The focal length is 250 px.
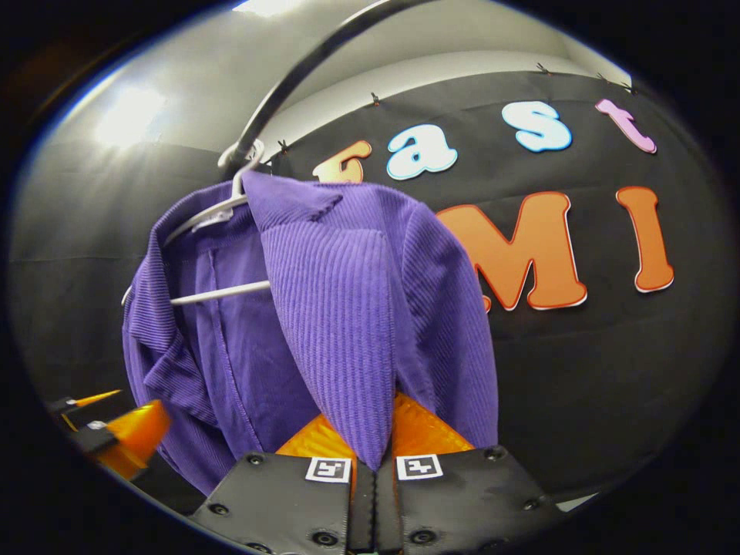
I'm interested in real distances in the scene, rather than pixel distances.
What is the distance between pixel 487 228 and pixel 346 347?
0.624 m

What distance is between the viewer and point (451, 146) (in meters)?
0.673

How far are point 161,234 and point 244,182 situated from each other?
118 mm

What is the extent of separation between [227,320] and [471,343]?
0.231 meters

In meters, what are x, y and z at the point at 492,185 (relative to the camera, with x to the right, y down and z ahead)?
(0.345, -0.298, 0.598)

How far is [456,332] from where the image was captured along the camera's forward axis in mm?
193

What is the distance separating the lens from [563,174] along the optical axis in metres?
0.467

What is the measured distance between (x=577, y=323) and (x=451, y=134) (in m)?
0.752

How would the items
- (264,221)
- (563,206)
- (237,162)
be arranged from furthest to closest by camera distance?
(563,206), (237,162), (264,221)

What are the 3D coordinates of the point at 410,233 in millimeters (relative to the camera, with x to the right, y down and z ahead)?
(33, -41, 195)

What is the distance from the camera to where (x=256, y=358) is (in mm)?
208

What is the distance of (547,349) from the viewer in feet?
1.643

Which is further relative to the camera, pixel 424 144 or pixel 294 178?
pixel 294 178

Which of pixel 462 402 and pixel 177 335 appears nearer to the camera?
pixel 462 402

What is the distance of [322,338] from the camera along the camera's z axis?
0.114 metres

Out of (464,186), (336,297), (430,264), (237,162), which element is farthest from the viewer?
(464,186)

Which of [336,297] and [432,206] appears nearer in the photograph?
[336,297]

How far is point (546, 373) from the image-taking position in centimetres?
49.2

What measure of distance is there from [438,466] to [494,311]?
62.0 centimetres

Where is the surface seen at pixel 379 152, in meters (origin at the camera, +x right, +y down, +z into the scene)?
(0.037, -0.541, 0.834)

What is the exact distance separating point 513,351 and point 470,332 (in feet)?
1.649

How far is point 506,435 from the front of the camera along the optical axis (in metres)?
0.513

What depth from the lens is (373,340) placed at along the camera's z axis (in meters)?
0.111
